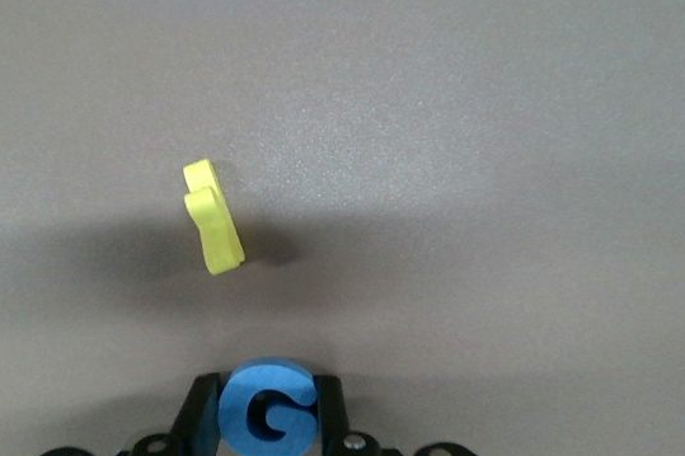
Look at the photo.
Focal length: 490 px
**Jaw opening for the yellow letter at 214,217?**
Best guess: 1.2 centimeters.

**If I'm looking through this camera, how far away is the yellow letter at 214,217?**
Approximately 13.7 centimeters.

